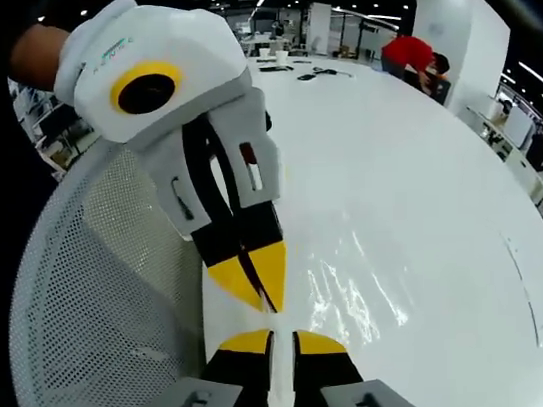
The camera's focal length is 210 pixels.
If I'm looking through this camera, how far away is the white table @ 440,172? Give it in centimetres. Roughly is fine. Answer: 36 centimetres.
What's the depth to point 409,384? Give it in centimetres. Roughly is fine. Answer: 12 centimetres.
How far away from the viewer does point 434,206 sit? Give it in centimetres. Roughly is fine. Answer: 29 centimetres.
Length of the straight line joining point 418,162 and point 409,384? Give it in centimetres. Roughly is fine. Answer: 42 centimetres.
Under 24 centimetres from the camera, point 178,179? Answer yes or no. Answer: Yes.
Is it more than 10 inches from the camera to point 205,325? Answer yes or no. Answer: No.
